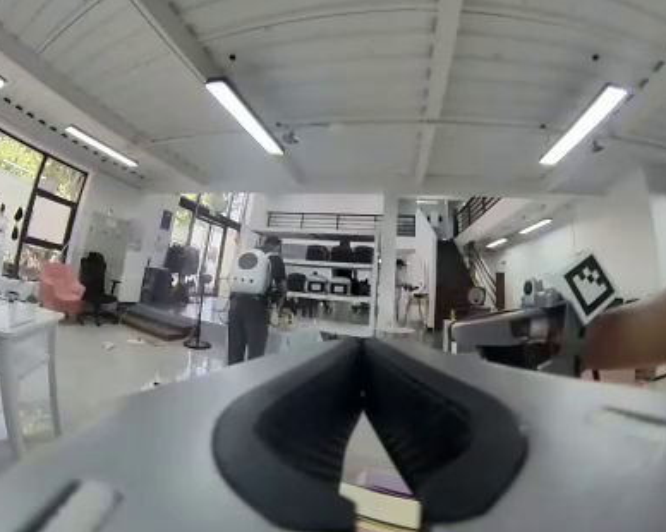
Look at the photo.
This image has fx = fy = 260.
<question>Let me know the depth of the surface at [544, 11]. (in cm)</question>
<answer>I'd say 82.6 cm.</answer>
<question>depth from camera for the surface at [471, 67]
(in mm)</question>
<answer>Around 1500 mm.</answer>
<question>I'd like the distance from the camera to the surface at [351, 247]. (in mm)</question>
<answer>That's 3378 mm.</answer>
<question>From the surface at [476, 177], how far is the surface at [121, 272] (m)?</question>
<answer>6.346 m</answer>
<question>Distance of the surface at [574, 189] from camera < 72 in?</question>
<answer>Nope</answer>
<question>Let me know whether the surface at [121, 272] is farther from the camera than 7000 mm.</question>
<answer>Nope</answer>
